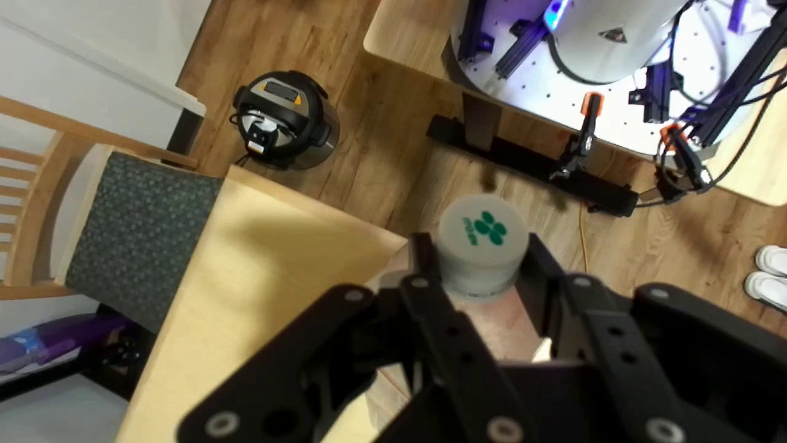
The breadth of the white cap at [482, 232] is about 2.8 cm.
